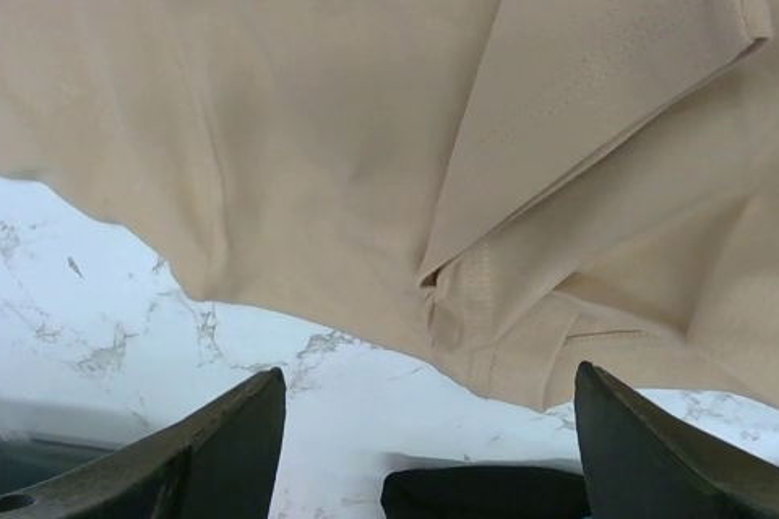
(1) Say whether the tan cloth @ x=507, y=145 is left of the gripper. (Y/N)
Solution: N
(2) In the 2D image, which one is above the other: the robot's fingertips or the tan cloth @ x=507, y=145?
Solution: the tan cloth @ x=507, y=145
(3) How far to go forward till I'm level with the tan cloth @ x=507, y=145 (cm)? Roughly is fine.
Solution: approx. 8 cm
